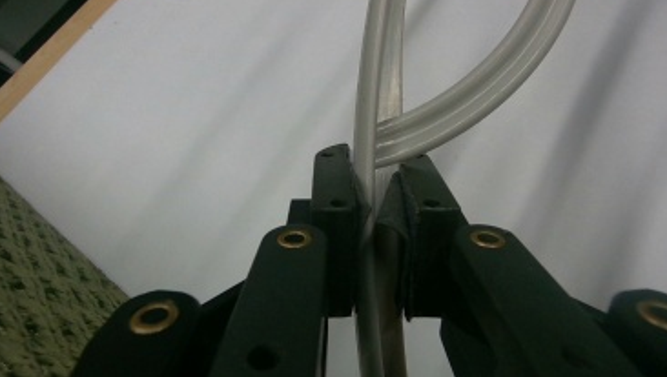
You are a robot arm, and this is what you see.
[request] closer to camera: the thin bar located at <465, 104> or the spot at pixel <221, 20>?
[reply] The thin bar located at <465, 104> is the nearer one.
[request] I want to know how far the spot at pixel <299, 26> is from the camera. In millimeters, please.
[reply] 265 millimeters, roughly.
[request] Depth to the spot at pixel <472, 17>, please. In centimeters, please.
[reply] Estimated at 22.0 centimeters.
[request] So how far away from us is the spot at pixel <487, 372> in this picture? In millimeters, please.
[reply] It's about 66 millimeters away.
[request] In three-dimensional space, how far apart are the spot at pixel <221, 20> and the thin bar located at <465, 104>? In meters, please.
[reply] Somewhere around 0.253 meters.
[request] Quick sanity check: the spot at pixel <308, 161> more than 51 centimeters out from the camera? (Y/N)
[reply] N
